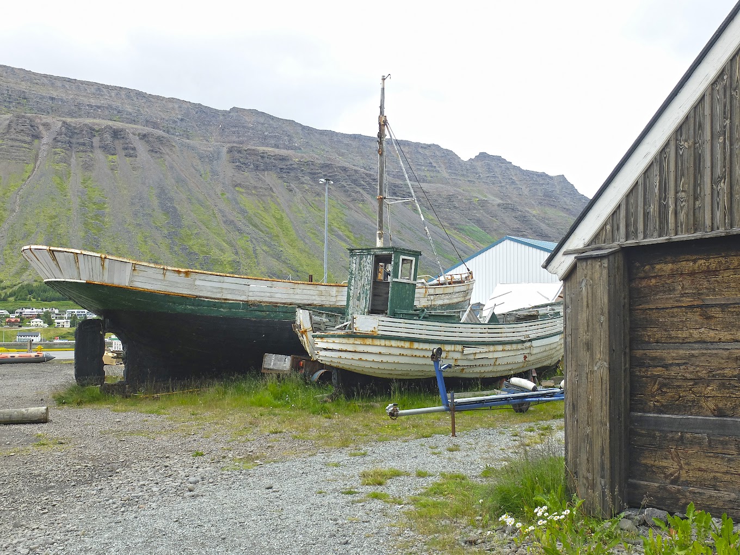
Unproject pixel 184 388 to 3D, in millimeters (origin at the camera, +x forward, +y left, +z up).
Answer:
(15680, 4886, -2911)

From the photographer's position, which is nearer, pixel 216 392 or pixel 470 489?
pixel 470 489

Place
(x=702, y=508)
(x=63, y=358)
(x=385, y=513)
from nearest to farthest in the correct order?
(x=702, y=508) < (x=385, y=513) < (x=63, y=358)

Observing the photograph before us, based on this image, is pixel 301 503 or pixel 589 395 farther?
pixel 301 503

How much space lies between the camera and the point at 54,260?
14227mm

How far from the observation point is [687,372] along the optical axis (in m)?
4.97

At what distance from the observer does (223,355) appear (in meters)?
16.6

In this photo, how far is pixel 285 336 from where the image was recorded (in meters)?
16.9

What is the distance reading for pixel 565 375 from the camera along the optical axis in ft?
18.4

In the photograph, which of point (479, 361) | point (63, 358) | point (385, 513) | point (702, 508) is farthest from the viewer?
point (63, 358)

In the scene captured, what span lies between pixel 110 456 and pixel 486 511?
568cm

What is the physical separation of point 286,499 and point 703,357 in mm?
4331

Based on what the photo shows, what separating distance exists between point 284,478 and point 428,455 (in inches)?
82.0

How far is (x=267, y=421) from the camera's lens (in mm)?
11227

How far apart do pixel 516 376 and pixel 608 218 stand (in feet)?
35.6

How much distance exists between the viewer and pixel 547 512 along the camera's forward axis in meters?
5.11

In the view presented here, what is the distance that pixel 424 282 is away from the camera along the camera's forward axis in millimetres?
18969

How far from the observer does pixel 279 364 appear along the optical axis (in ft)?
49.8

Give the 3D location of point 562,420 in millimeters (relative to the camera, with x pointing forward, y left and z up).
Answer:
(10844, -3507, -2607)

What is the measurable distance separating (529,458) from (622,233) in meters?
2.57

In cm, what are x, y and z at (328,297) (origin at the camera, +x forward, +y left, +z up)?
(1772, 122, -59)

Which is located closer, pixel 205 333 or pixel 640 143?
pixel 640 143

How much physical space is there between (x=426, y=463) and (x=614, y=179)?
4.37 metres
